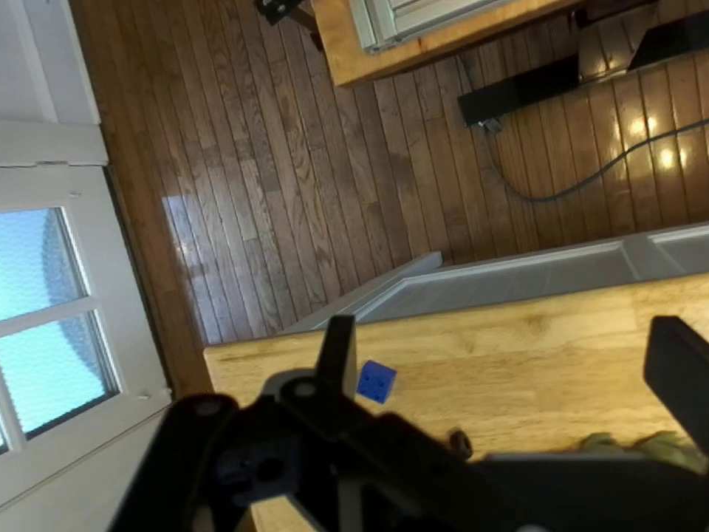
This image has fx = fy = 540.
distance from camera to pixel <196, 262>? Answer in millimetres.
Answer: Around 1797 millimetres.
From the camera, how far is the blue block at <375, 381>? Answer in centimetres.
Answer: Around 53.9 centimetres.
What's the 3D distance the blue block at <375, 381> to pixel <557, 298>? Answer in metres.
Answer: Around 0.194 metres.
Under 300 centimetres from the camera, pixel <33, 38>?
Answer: Yes.
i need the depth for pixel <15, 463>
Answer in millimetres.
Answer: Around 1416 millimetres.
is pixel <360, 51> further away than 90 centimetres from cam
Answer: No.
